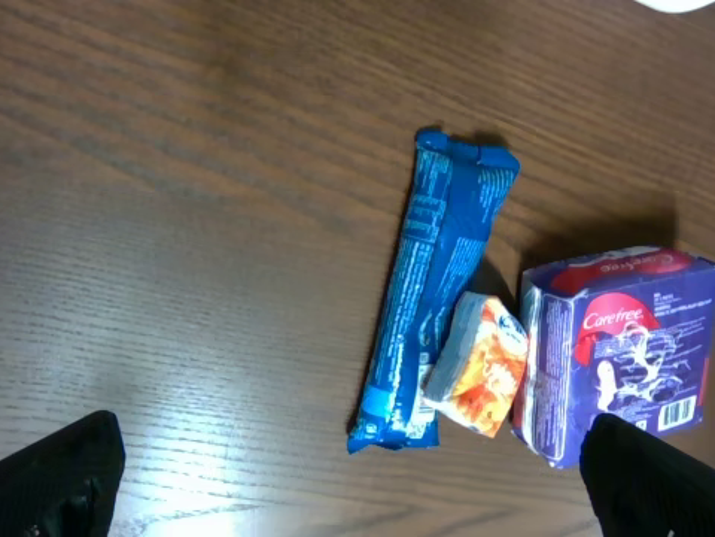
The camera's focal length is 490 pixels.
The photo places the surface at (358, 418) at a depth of 296mm.
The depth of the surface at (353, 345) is 300mm.
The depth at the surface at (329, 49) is 257mm.
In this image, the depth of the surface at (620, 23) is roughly 304mm.
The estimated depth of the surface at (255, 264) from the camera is 271mm.
